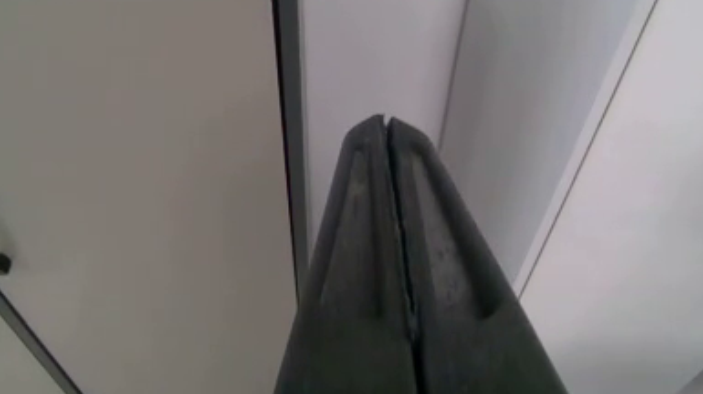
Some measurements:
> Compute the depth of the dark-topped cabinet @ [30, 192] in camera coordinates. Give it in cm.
36.9
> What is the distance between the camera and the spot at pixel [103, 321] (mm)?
506
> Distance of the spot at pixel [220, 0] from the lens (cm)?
27.0
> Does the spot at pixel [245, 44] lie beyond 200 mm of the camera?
yes
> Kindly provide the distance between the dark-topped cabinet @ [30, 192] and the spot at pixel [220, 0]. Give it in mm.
193
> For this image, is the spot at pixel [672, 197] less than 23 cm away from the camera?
no
